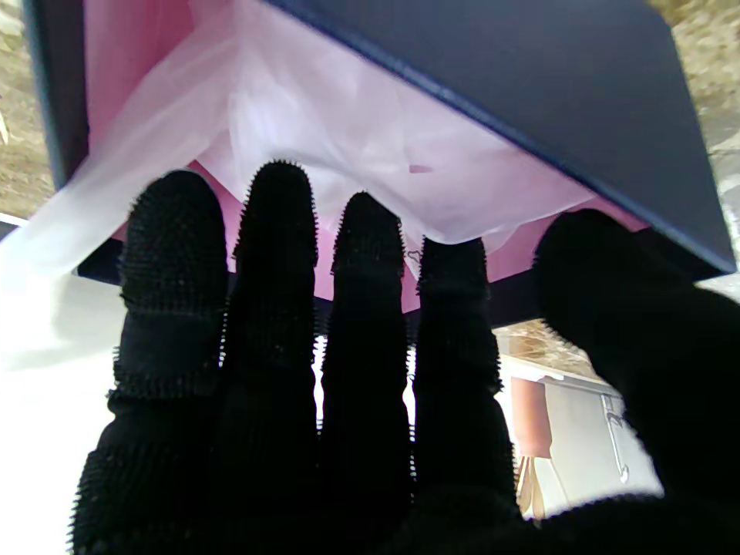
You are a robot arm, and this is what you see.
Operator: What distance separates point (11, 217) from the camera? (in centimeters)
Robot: 28.7 cm.
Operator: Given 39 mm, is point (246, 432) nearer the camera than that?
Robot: Nope.
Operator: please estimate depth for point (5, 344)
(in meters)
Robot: 0.316 m.
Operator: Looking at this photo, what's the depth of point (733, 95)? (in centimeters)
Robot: 14.1 cm.
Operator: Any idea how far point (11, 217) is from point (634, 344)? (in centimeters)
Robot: 37.2 cm.
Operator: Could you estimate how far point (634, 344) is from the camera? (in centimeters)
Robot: 6.5 cm.
